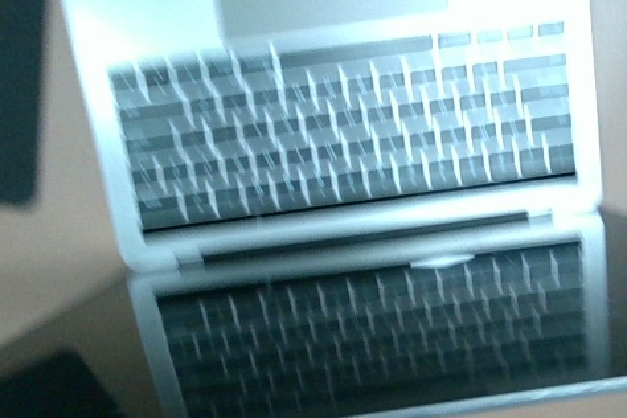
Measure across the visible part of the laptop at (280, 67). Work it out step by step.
True size ≈ 30.3 cm
Opposite edges: (81, 82), (590, 46)
Size in pixels = √((590 − 81)² + (82 − 46)²) = 510 px
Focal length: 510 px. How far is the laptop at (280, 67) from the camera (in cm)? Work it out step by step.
Distance = focal length × true size / size in pixels = 510 × 30.3 / 510 = 30.3 cm
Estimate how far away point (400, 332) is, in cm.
19.6
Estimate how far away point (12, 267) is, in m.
0.318
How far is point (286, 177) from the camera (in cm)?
31.2
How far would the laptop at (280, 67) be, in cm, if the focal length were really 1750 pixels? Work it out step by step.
Distance = focal length × true size / size in pixels = 1750 × 30.3 / 510 = 104.0 cm
